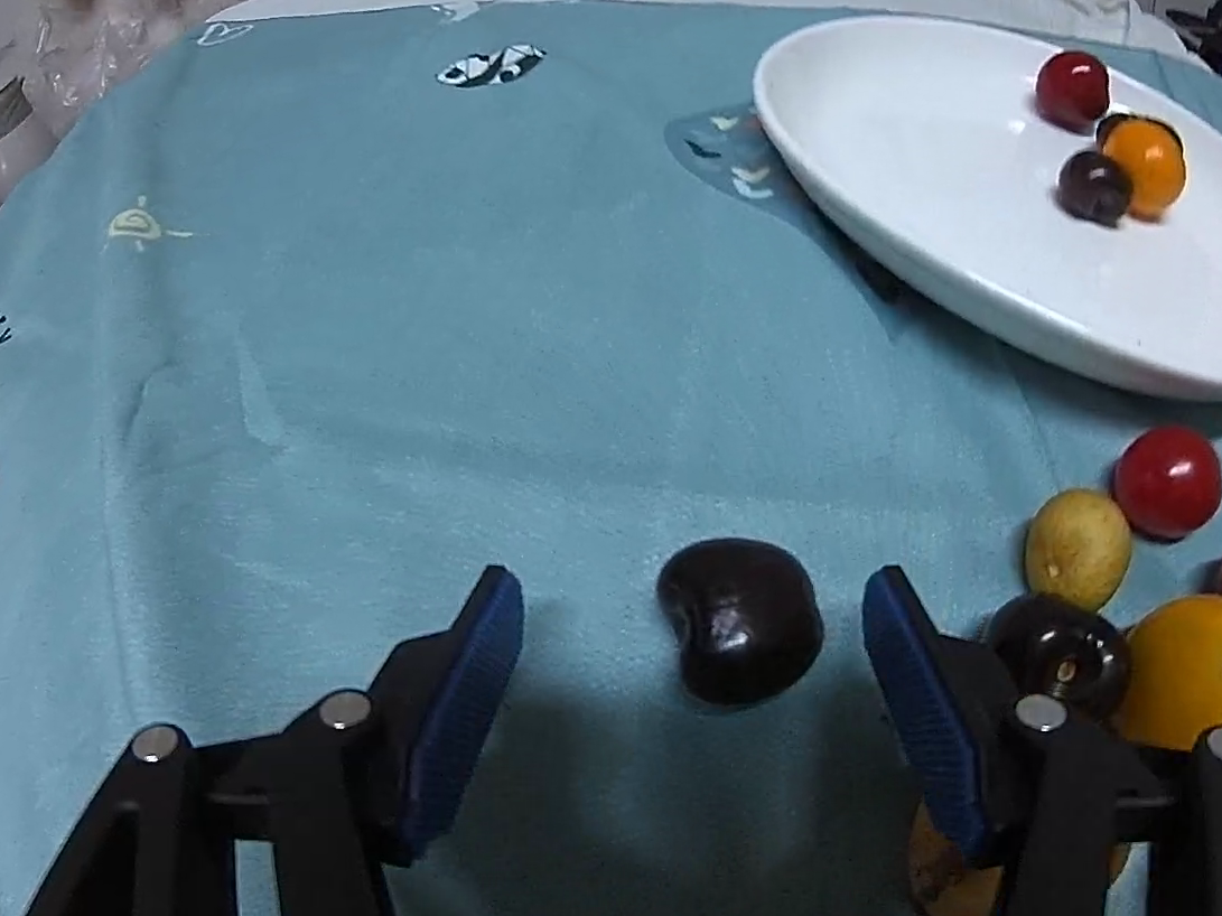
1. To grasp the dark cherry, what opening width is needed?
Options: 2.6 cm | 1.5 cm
2.6 cm
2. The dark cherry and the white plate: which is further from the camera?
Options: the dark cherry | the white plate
the white plate
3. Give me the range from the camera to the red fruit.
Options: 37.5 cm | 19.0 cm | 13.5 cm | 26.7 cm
26.7 cm
